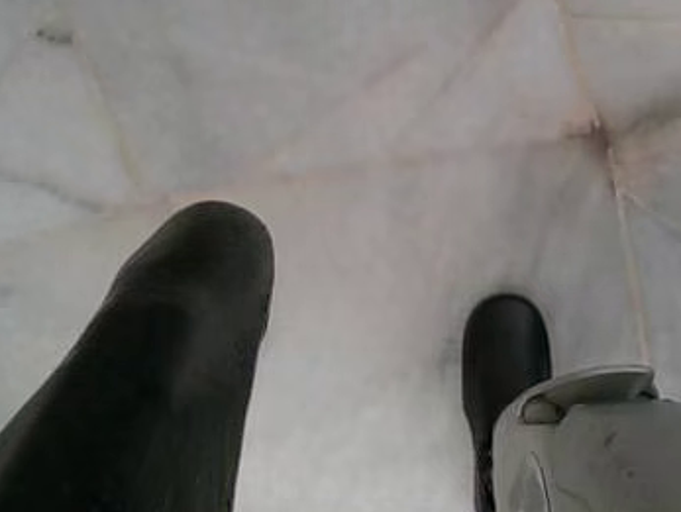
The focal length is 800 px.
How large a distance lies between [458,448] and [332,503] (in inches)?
4.39

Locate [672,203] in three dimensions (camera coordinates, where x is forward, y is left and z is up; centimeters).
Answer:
(60.4, -26.3, 4.2)

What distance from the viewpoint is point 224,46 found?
2.164 ft

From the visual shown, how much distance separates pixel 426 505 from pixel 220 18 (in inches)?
16.86

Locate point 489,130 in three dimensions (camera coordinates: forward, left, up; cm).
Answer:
(62.6, -12.0, 10.1)

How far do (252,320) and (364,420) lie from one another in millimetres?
570

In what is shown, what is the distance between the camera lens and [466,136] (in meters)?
0.629

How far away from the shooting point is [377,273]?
0.646 metres

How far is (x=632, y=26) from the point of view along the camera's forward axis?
605 mm

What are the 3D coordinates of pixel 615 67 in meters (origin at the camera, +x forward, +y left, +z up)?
(0.608, -0.219, 0.150)

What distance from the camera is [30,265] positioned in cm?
69.6

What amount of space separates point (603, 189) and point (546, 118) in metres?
0.072

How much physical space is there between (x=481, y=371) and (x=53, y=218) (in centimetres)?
37.3

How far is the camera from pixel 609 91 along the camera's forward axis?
61.0 cm

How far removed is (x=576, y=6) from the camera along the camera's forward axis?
61.2 cm

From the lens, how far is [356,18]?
2.103ft

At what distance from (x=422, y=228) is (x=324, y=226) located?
0.261 feet

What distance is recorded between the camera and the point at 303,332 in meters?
0.658
